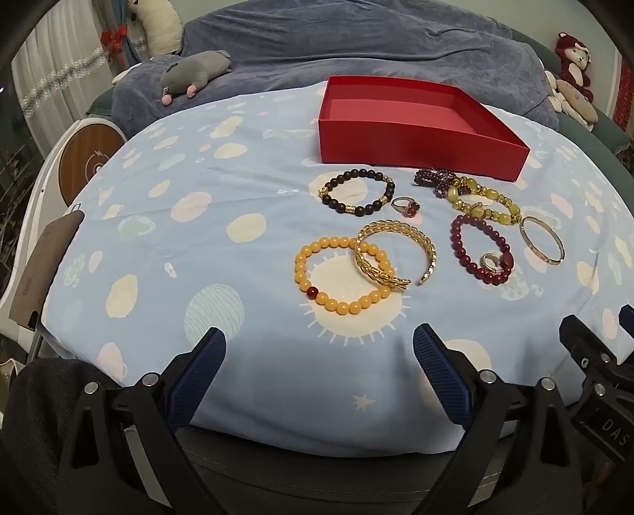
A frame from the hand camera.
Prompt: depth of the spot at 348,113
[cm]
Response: It's roughly 32.6 cm from the lens.

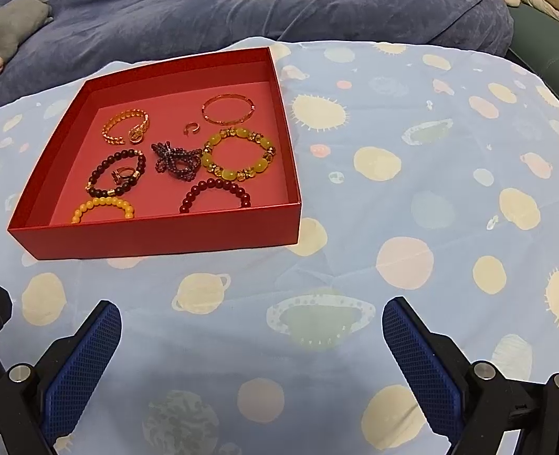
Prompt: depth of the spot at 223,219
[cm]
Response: It's roughly 21.1 cm from the lens.

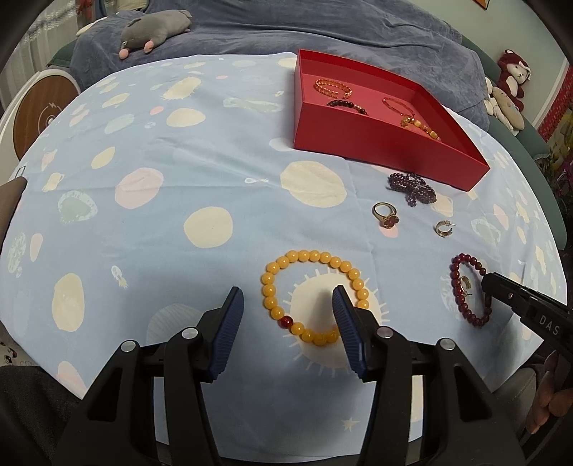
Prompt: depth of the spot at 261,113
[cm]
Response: It's roughly 21.9 cm from the lens.

